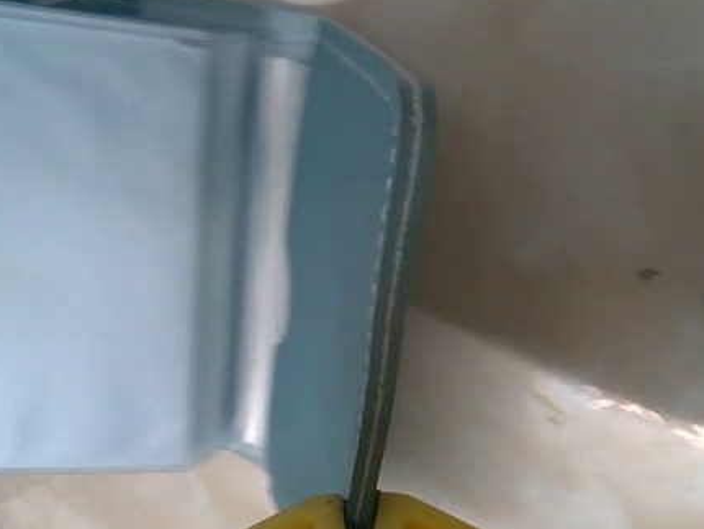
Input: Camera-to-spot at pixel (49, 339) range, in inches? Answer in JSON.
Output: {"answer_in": 5.0}
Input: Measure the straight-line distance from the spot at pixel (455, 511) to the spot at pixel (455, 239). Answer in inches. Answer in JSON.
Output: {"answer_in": 2.3}
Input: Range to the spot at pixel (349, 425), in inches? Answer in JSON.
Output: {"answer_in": 4.1}
